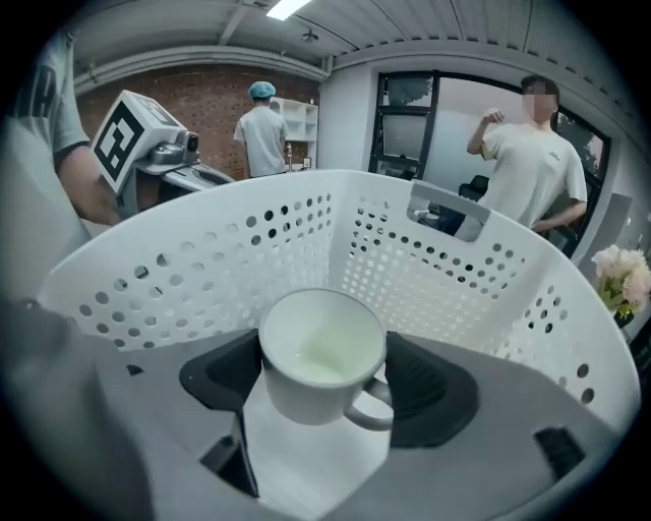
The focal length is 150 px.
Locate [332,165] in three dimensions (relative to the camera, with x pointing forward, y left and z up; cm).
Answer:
(271.4, -11.8, 181.8)

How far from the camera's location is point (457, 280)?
0.14 metres

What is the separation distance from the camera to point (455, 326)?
0.15m

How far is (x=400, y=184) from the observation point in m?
0.14

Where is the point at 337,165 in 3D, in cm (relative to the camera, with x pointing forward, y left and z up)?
(265.2, -21.1, 177.8)

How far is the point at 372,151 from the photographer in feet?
7.80

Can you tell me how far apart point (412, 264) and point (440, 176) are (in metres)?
2.63

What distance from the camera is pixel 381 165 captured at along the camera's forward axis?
248.4cm

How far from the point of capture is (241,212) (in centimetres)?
9.7

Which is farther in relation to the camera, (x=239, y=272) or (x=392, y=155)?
(x=392, y=155)

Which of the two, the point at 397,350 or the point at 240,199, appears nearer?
the point at 397,350

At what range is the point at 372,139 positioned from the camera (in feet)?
7.36

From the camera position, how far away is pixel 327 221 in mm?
182

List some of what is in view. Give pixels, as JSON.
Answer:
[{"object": "cup", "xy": [319, 350]}]

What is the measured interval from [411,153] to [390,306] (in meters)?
2.84

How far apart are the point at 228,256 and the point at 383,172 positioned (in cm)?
311.9

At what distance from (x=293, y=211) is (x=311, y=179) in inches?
1.44

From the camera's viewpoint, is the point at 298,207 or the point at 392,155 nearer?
the point at 298,207
